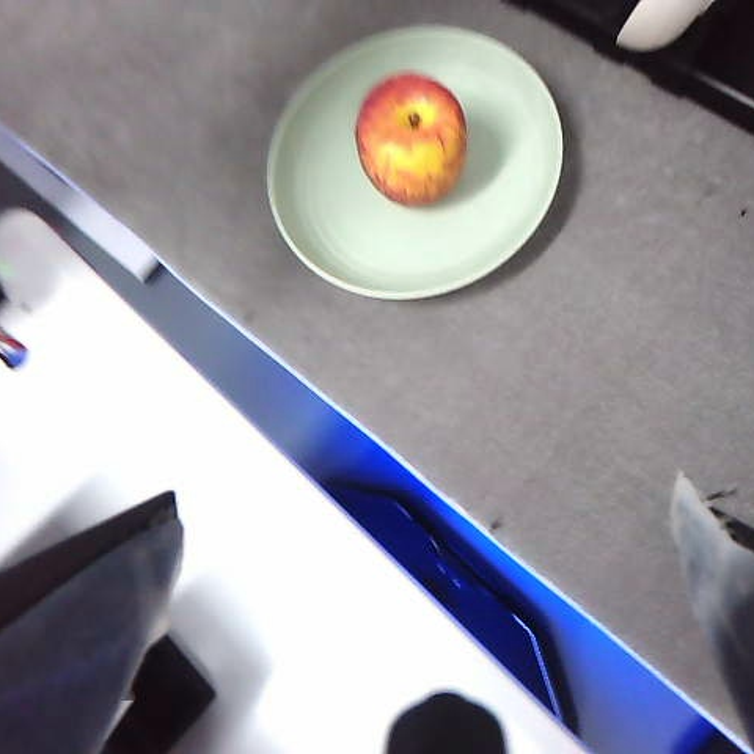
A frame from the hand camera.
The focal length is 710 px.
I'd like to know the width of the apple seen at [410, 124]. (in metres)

0.067 metres.

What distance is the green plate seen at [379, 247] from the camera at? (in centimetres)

47.5 centimetres.

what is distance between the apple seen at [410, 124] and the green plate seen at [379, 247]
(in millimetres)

84 millimetres.

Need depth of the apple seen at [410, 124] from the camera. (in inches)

16.8 inches.

